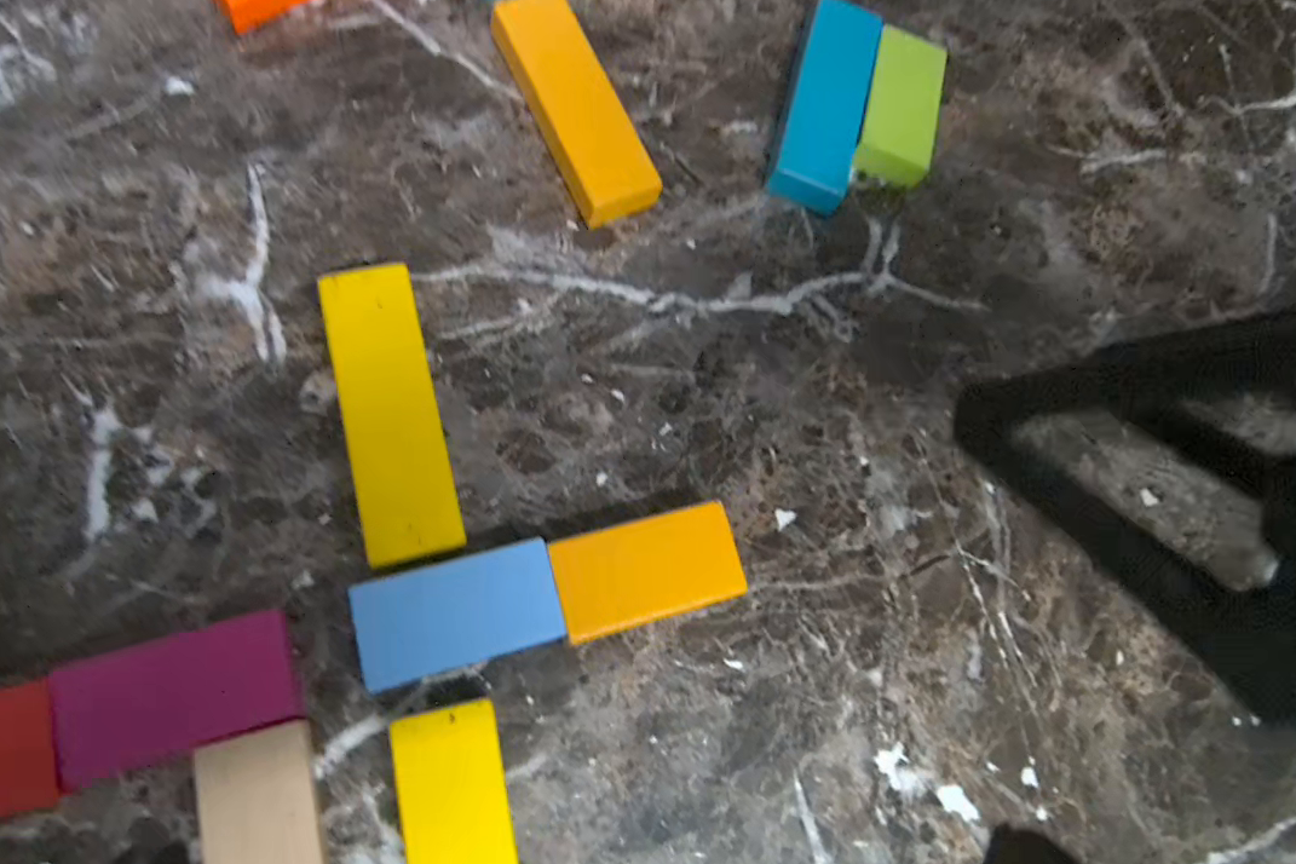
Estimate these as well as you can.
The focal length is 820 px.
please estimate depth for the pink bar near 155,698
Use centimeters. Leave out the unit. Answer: 22.1
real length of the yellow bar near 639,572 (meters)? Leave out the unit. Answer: 0.059
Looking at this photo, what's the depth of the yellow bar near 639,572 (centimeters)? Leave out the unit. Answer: 25.5
